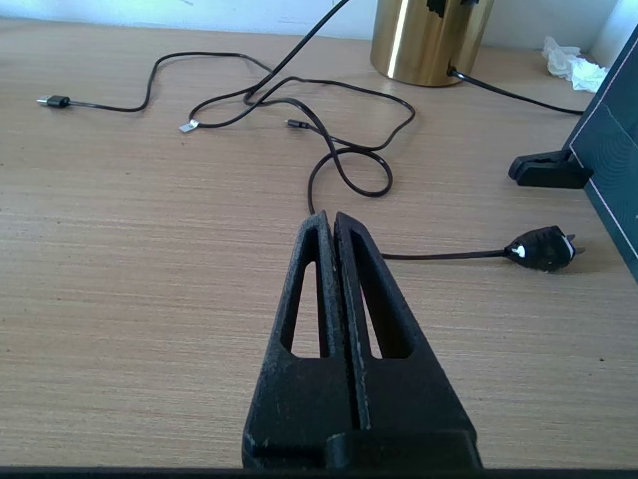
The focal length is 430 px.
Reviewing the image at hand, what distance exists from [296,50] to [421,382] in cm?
51.5

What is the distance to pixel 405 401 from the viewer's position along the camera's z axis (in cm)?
7.4

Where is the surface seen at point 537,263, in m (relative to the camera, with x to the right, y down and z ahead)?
(0.167, 0.018, 0.335)

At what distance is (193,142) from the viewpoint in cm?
40.6

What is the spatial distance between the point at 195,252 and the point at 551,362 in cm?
25.8

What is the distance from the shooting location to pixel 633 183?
13.90 inches

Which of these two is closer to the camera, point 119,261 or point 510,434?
point 510,434

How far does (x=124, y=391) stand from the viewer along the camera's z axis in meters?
0.245

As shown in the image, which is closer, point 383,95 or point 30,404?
point 30,404

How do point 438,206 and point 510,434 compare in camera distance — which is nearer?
point 510,434

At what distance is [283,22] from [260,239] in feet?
1.189

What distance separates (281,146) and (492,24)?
0.371 meters

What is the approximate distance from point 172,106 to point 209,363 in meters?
0.294

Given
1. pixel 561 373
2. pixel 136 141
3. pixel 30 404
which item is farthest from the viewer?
pixel 136 141

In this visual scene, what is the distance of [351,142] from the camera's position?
428 mm

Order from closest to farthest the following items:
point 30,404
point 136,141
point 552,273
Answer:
point 30,404, point 552,273, point 136,141

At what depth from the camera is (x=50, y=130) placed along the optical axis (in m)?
0.399

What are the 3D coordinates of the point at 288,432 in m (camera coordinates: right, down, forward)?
(-0.005, 0.031, 0.068)

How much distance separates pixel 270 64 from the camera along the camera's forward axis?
51.6 centimetres

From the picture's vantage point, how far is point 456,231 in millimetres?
362

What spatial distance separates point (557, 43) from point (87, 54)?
610 mm

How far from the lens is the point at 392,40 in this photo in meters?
0.491

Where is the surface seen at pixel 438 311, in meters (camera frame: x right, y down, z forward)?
(0.084, 0.051, 0.307)
